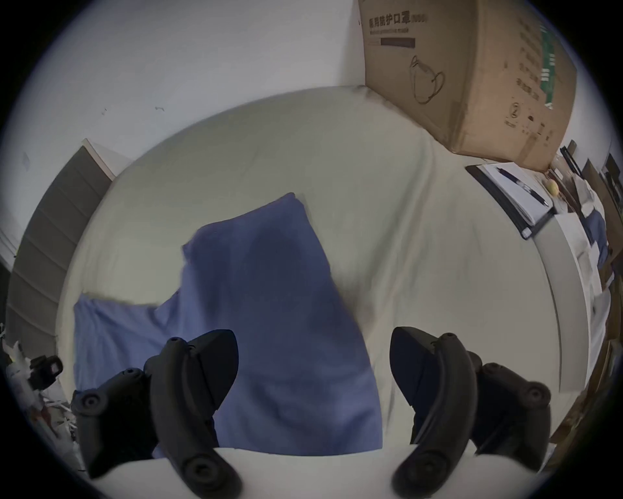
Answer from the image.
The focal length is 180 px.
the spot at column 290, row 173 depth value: 251mm
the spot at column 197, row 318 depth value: 176mm
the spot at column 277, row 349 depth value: 136mm
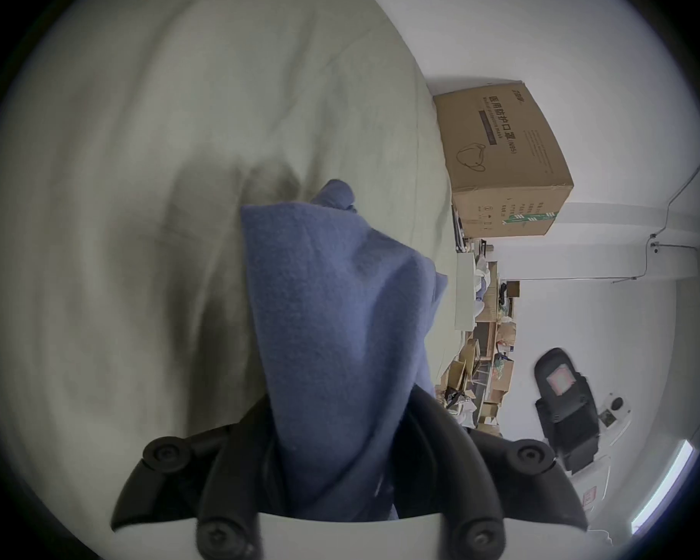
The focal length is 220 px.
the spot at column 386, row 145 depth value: 224mm
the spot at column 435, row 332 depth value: 420mm
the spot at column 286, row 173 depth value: 110mm
